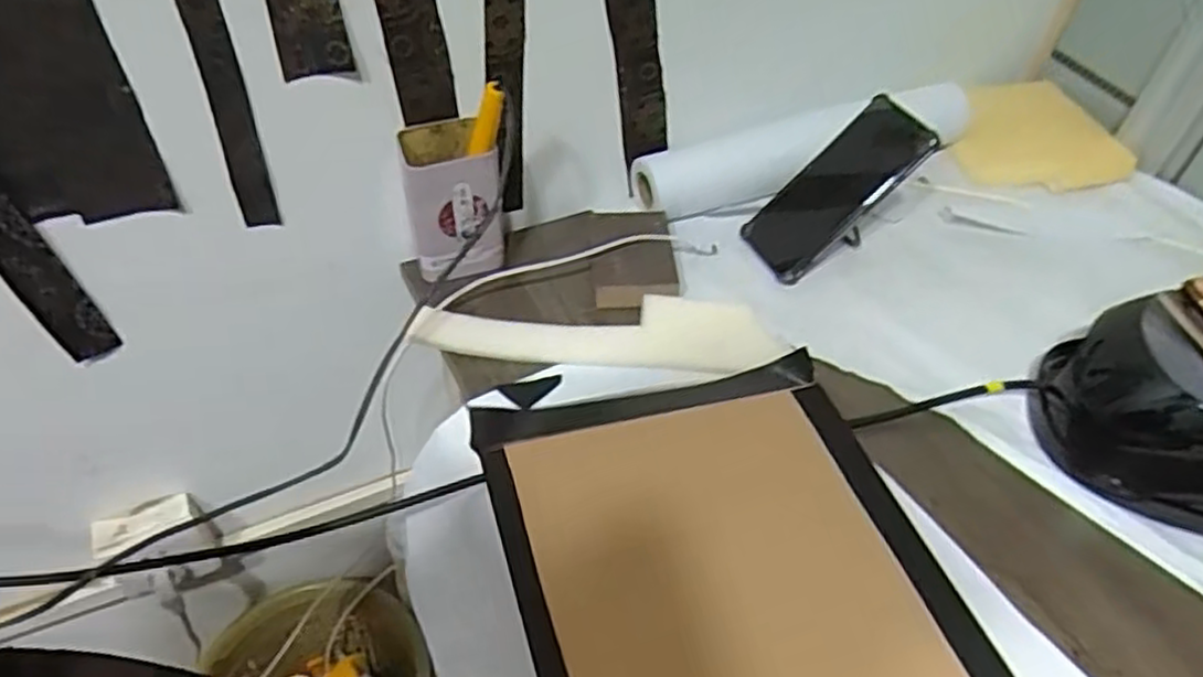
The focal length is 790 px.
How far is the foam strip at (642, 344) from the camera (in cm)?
61.3
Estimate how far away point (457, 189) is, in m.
0.614
